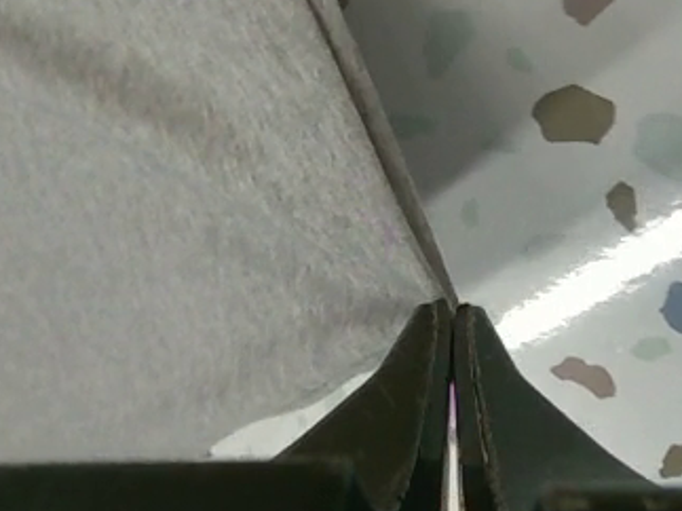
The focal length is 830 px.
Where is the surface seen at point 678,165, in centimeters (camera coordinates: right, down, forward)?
(8.0, -2.1, 18.7)

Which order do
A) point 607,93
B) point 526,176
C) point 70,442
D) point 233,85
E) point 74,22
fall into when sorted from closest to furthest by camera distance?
point 607,93
point 526,176
point 233,85
point 74,22
point 70,442

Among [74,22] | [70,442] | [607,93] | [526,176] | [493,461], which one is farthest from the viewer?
[70,442]

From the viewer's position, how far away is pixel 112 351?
1.145 ft

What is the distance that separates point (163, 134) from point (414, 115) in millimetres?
86

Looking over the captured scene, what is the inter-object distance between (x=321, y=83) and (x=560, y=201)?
0.234ft

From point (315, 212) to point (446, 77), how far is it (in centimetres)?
5.7

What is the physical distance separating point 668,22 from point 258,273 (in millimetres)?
150

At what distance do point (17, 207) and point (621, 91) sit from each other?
245 mm

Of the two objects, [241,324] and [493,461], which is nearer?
[493,461]

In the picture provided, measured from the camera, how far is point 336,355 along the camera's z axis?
0.879ft

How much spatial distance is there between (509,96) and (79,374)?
0.810 feet

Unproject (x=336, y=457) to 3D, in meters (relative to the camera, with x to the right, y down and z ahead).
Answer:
(0.000, 0.019, 0.081)

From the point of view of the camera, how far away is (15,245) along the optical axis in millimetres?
355

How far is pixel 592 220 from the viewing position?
208 millimetres

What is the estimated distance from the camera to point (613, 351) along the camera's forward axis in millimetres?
224

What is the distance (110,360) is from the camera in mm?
354

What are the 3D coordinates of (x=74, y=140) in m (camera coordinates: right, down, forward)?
(-0.090, -0.040, 0.298)

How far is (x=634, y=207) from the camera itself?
0.653 feet

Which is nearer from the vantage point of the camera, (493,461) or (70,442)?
(493,461)

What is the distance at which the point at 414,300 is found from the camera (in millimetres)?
240

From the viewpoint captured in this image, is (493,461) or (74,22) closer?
(493,461)

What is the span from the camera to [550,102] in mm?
199
